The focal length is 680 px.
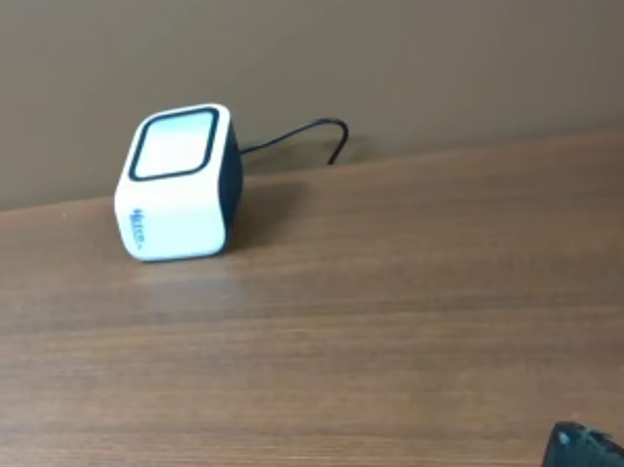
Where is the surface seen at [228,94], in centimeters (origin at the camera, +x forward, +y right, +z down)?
(62.4, -7.9, -13.0)

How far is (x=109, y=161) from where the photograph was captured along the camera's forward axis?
0.676 metres

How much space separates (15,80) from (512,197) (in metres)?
0.474

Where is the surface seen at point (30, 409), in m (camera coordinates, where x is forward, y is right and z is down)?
(0.407, -0.176, 0.111)

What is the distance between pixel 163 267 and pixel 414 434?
25.9 cm

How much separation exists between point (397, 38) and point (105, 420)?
0.387 m

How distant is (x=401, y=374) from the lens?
1.241 ft

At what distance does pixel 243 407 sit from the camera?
377 mm

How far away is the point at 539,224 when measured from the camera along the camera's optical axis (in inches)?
18.97

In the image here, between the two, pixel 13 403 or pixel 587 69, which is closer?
pixel 13 403

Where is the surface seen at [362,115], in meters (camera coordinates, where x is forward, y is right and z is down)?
(0.621, 0.043, -0.107)

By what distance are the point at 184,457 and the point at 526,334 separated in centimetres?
19.6

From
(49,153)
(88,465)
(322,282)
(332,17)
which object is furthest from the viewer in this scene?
(49,153)

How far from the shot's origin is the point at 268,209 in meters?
0.582

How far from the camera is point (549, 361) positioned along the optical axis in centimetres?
36.8

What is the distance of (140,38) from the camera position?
605 millimetres

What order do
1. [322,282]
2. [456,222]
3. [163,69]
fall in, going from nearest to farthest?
1. [322,282]
2. [456,222]
3. [163,69]

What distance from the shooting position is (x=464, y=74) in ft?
1.937

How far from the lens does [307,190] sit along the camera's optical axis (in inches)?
23.55

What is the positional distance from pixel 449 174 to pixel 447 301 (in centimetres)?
17.2

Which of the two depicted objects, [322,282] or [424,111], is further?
[424,111]

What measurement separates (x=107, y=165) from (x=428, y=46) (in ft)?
1.097

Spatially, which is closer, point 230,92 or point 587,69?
point 587,69
